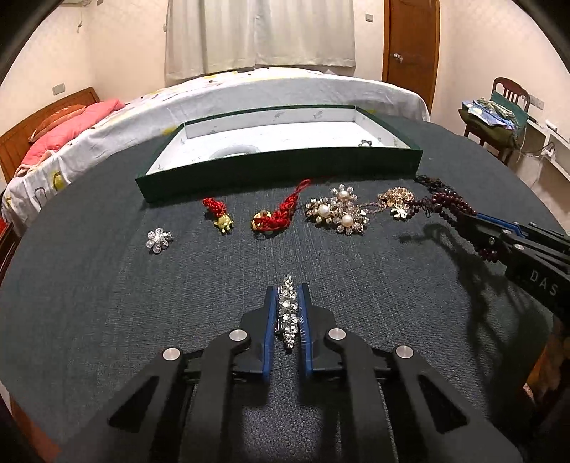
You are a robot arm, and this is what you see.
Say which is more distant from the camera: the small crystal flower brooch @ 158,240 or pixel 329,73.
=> Pixel 329,73.
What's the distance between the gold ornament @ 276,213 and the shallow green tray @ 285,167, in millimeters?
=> ~63 millimeters.
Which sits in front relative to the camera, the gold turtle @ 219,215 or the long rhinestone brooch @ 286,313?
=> The long rhinestone brooch.
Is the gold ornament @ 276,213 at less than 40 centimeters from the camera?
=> Yes.
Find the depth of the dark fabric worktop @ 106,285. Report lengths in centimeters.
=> ~13.4 centimeters.
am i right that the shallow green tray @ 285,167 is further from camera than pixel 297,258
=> Yes.
